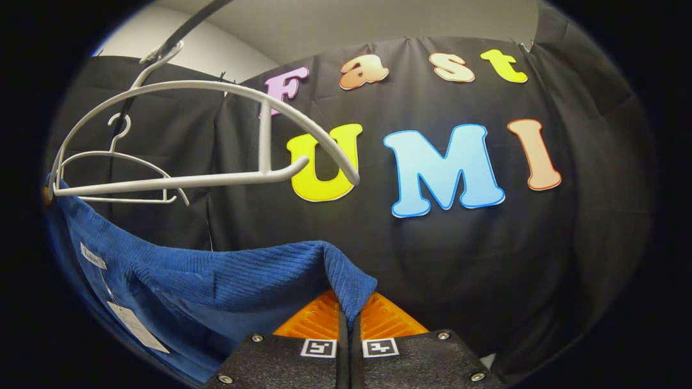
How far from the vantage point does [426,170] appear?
1.858 feet

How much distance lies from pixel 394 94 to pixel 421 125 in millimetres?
190

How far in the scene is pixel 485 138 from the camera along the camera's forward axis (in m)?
0.518

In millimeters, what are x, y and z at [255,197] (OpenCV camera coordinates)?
(-361, 16, 764)

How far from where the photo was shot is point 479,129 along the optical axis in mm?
527

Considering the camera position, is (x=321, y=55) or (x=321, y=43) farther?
(x=321, y=43)

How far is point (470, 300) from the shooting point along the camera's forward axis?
450mm

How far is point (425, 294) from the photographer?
0.495 meters

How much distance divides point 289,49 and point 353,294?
276.9 cm

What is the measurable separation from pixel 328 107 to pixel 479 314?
101.2 cm

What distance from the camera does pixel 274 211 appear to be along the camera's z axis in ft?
2.354

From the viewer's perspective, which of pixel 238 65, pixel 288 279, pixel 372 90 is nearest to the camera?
pixel 288 279

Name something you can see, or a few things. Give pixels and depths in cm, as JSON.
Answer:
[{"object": "blue garment", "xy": [207, 281], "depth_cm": 12.7}]

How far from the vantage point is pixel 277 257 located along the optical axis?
0.140 metres

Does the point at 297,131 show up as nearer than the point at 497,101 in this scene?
No

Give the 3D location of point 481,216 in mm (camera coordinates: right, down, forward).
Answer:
(383, 75, 489)

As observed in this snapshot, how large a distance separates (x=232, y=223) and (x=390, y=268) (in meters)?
0.674

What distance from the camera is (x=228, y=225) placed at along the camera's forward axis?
79.7 cm
